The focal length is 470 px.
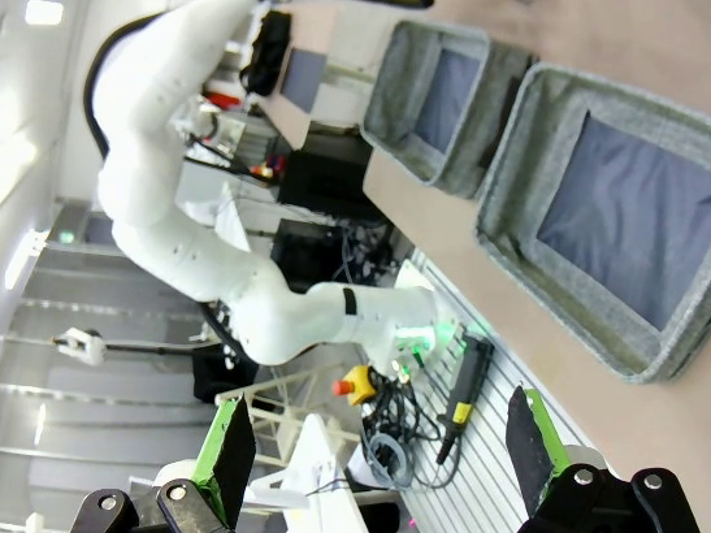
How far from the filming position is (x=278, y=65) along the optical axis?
2.24 m

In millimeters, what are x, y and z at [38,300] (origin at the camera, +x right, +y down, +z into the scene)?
(-3133, 316, 3993)

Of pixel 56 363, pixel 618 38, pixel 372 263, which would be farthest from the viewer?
pixel 56 363

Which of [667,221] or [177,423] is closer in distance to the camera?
[667,221]

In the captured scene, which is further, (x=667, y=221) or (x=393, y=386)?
(x=393, y=386)

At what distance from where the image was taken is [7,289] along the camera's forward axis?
3.51 meters

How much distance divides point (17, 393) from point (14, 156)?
201.2 cm

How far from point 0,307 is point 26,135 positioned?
1547mm

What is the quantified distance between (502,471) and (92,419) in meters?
3.76

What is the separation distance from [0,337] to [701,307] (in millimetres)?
4613

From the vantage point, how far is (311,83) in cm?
182.3

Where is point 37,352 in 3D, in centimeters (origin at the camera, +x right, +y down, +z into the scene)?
(-286.2, 75.7, 358.1)

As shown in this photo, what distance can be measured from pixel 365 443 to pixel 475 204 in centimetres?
65.7

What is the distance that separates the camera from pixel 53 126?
166.98 inches

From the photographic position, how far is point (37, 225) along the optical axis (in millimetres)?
4282

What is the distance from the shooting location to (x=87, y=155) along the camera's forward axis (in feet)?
16.52

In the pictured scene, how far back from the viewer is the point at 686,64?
362mm

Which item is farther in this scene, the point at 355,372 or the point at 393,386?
the point at 355,372

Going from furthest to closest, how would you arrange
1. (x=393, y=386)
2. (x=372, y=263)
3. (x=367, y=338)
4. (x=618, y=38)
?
(x=372, y=263) > (x=393, y=386) > (x=367, y=338) > (x=618, y=38)

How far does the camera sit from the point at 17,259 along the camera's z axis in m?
3.75

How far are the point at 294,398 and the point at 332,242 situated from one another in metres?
1.03

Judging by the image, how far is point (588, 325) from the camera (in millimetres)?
424

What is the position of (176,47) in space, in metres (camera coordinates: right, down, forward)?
(-0.200, -0.249, 0.475)
